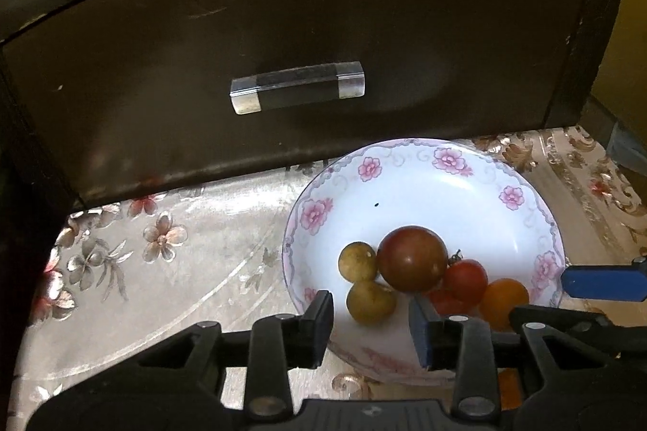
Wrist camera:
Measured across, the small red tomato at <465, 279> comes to 2.6 centimetres.
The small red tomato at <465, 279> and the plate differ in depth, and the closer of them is the small red tomato.
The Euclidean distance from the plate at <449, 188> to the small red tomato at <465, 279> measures 8.8 centimetres.
